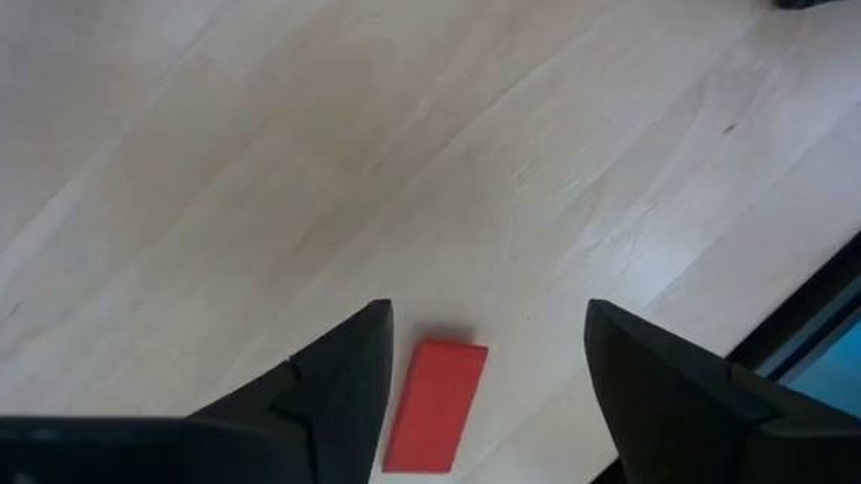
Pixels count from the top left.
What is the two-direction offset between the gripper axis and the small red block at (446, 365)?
Left by 0.6 centimetres and down by 2.8 centimetres.

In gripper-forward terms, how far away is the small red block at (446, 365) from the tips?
2.2 centimetres.

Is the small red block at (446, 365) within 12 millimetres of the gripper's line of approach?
No.

